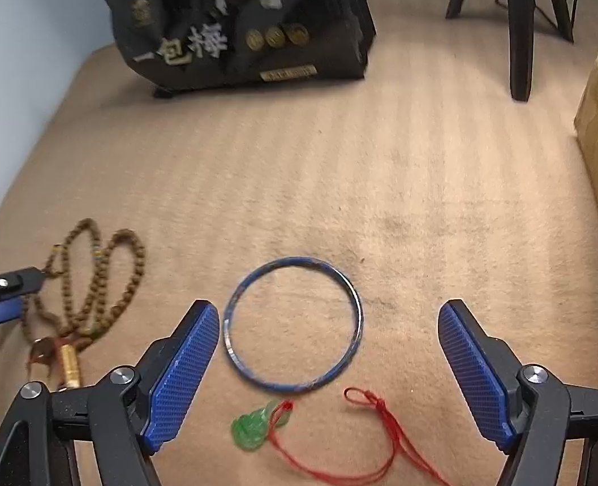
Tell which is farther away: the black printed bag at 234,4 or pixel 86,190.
Pixel 86,190 sits farther back.
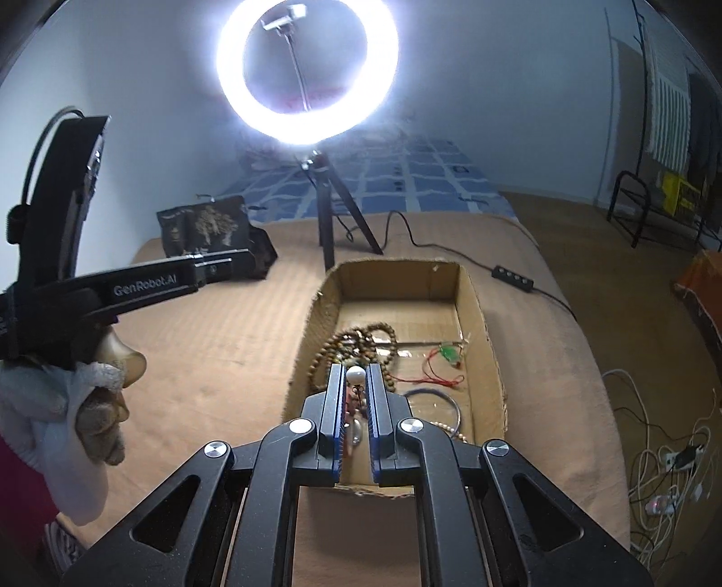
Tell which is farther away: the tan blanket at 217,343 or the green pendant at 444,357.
The tan blanket sits farther back.
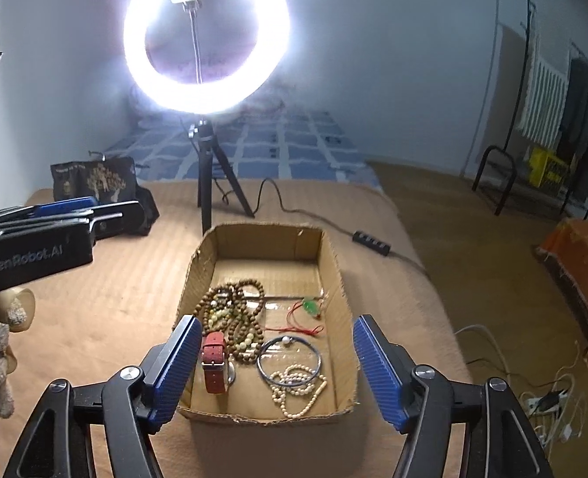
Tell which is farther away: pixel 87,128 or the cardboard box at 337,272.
Pixel 87,128 sits farther back.
